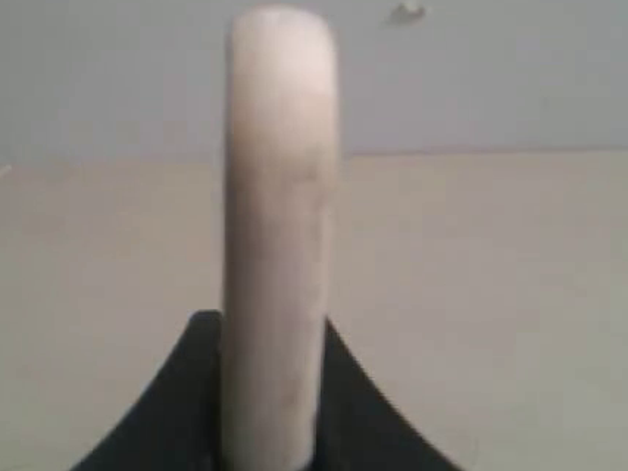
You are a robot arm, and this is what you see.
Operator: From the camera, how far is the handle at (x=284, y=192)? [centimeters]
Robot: I'd estimate 7.0 centimeters.
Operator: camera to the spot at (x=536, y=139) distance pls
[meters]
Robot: Somewhere near 0.558 meters.
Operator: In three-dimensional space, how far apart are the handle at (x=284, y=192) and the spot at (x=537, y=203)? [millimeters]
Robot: 462 millimeters or so.
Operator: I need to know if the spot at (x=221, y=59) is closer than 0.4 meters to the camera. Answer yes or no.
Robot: No
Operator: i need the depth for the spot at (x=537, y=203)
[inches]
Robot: Somewhere near 19.9 inches.
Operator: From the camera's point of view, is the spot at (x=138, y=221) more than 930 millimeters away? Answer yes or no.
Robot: No
